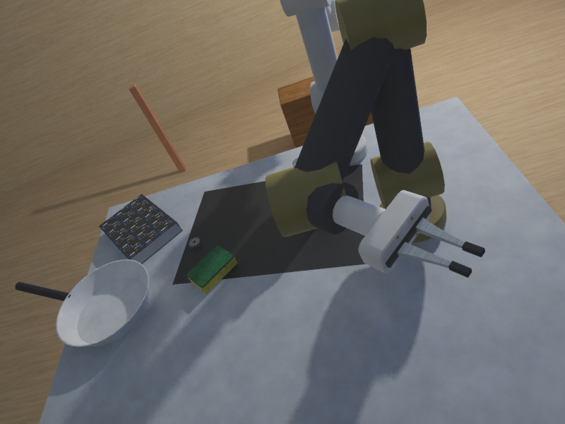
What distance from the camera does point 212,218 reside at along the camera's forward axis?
116.7 centimetres

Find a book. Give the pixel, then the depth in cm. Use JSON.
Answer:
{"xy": [140, 229], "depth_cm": 117.4}

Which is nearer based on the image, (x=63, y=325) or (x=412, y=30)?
(x=412, y=30)

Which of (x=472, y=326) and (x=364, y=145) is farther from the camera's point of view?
(x=364, y=145)

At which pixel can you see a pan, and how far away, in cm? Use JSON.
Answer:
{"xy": [99, 304], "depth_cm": 105.9}

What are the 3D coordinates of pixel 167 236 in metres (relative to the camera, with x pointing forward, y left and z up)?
(1.145, 0.312, -0.066)

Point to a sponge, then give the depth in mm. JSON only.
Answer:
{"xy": [212, 268], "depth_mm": 989}

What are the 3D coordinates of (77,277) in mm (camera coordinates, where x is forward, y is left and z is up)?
(2310, 1117, -356)

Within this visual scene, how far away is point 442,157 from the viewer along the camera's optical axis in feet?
3.462

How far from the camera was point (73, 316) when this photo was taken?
1.040m

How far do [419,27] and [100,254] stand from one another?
39.48 inches

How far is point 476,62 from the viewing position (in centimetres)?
258.4

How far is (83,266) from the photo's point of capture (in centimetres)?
236.4

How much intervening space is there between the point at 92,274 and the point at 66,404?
1.049 feet

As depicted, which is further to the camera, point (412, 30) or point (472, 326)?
point (472, 326)

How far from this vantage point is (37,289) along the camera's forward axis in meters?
1.083

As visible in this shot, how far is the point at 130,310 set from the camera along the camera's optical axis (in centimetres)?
101.1

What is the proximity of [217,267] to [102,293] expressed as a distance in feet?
1.092

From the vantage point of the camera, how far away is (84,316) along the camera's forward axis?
1046mm

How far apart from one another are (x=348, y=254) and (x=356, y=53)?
439 mm
